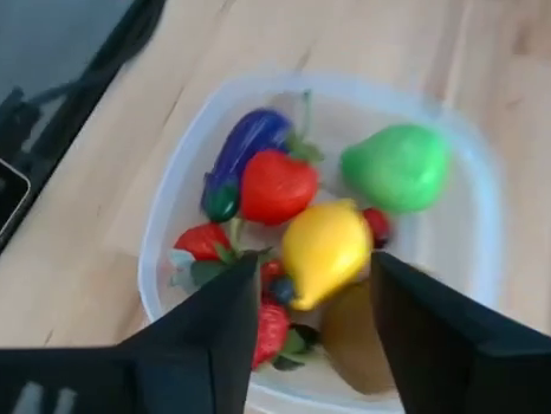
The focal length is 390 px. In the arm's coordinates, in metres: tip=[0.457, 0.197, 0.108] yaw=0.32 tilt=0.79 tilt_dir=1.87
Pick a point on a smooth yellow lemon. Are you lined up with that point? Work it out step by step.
Smooth yellow lemon: pixel (325, 251)
Where the gripper would land if lowered straight down: (303, 312)
Error right in the picture ≈ 0.009 m
Error up in the picture ≈ 0.025 m
Picture right, in the arm's axes = (cos(yaw), sin(yaw)) = (cos(0.32), sin(0.32)) = (0.949, 0.315)
Picture up, in the arm's axes = (-sin(yaw), cos(yaw)) = (-0.315, 0.949)
Move = error right * picture right + error up * picture up = 0.009 * (0.949, 0.315) + 0.025 * (-0.315, 0.949) = (0.001, 0.027) m
Target = tip + move = (0.457, 0.197) + (0.001, 0.027) = (0.458, 0.224) m
Length of the move = sqrt(0.001^2 + 0.027^2) = 0.027 m
Lined up (within 0.02 m)? 0.027 >= 0.02, so no
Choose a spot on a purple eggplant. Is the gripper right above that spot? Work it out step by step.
Purple eggplant: pixel (242, 147)
Where the gripper would land if lowered straight down: (303, 312)
Error right in the picture ≈ -0.032 m
Error up in the picture ≈ 0.085 m
Picture right, in the arm's axes = (cos(yaw), sin(yaw)) = (cos(0.32), sin(0.32)) = (0.949, 0.315)
Picture up, in the arm's axes = (-sin(yaw), cos(yaw)) = (-0.315, 0.949)
Move = error right * picture right + error up * picture up = -0.032 * (0.949, 0.315) + 0.085 * (-0.315, 0.949) = (-0.057, 0.071) m
Target = tip + move = (0.457, 0.197) + (-0.057, 0.071) = (0.400, 0.268) m
Length of the move = sqrt((-0.057)^2 + 0.071^2) = 0.091 m
Lined up (within 0.02 m)? 0.091 >= 0.02, so no
